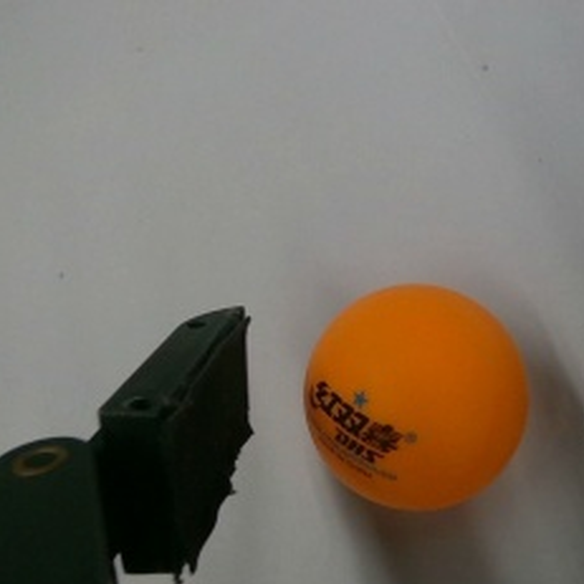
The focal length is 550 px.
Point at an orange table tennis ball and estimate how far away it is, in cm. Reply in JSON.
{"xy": [415, 393], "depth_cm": 8.3}
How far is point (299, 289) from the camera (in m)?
0.135
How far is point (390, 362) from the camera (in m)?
0.086
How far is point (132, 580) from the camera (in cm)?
10.7
